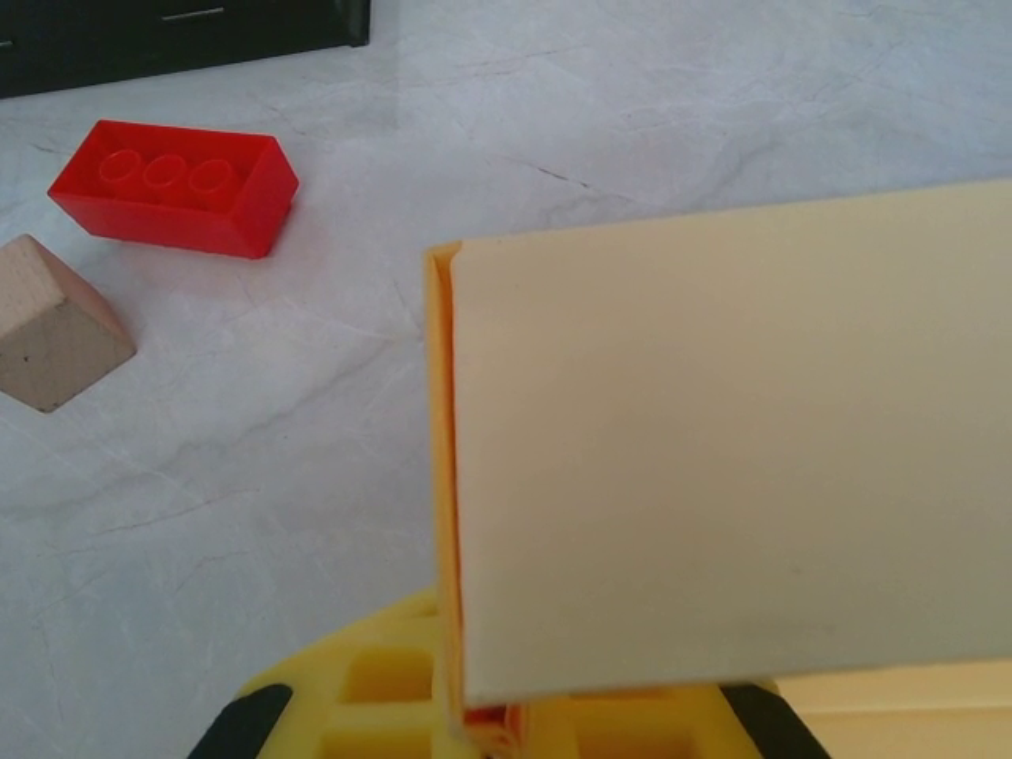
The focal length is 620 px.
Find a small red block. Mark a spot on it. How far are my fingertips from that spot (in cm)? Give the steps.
Where the fingertips would meet: at (502, 616), depth: about 9.3 cm
Small red block: at (174, 188), depth: about 18.1 cm
Ahead = object depth - fingertip depth = 18.1 - 9.3 = 8.8 cm
Right of the fingertips: about -9.5 cm
Down from the fingertips: about -9.2 cm
Distance = sqrt(ahead^2 + right^2 + down^2) = sqrt(8.8^2 + (-9.5)^2 + (-9.2)^2) = 15.9 cm
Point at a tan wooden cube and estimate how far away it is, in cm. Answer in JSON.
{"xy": [56, 324], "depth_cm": 15.9}
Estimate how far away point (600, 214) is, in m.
0.185
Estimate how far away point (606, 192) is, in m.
0.188
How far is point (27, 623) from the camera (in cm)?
14.9
